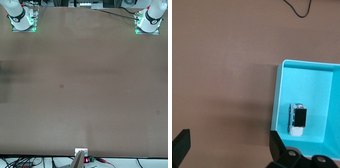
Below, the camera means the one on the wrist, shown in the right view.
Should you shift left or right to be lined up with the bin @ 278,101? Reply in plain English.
The lateral correction needed for the bin @ 278,101 is to the right.
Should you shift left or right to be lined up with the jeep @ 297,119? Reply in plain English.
The lateral correction needed for the jeep @ 297,119 is to the right.
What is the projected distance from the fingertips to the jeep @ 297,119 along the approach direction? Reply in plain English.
Looking down the gripper's axis, the fingertips are behind the jeep @ 297,119 by 0.321 m.
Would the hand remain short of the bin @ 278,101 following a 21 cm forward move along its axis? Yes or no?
Yes.
